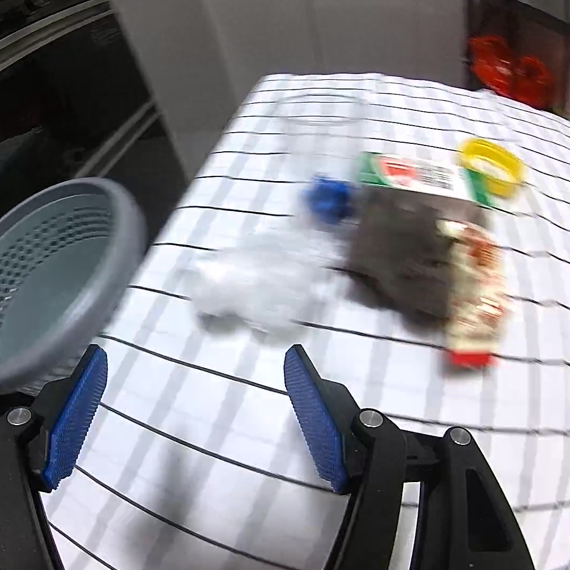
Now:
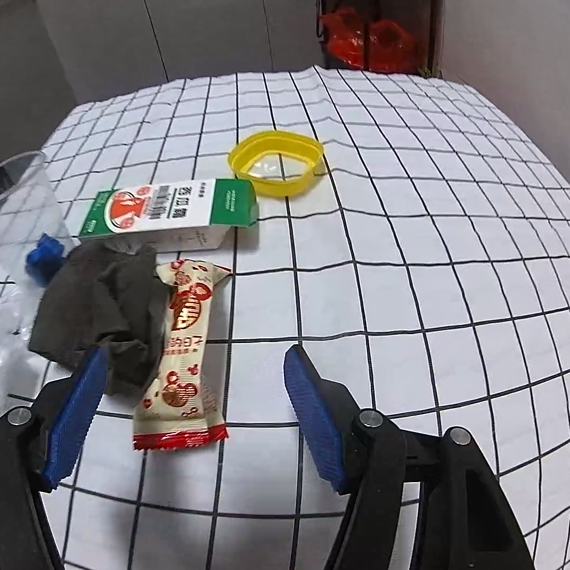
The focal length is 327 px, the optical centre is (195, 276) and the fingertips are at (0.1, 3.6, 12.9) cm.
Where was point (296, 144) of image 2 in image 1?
[499, 155]
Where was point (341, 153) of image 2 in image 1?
[528, 172]
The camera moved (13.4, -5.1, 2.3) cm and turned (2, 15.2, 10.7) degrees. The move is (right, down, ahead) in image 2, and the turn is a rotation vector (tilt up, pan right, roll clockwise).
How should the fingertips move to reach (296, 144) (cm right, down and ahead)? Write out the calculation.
Match in image 1: (499, 155)
Lens distortion: too large to triangulate
Depth ≈ 26.0 cm
Right of the camera ≈ 8.8 cm
Down from the camera ≈ -11.6 cm
Offset = (right, down, depth) - fingertips = (8.8, -11.6, 26.0) - (0.1, 3.6, 12.9) = (8.7, -15.2, 13.1) cm
Between the fingers? no
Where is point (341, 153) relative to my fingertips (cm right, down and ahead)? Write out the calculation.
Match in image 1: (528, 172)
Lens distortion: too large to triangulate
Depth ≈ 25.8 cm
Right of the camera ≈ 13.1 cm
Down from the camera ≈ -11.1 cm
Offset = (right, down, depth) - fingertips = (13.1, -11.1, 25.8) - (0.1, 3.6, 12.9) = (13.0, -14.7, 12.9) cm
Between the fingers? no
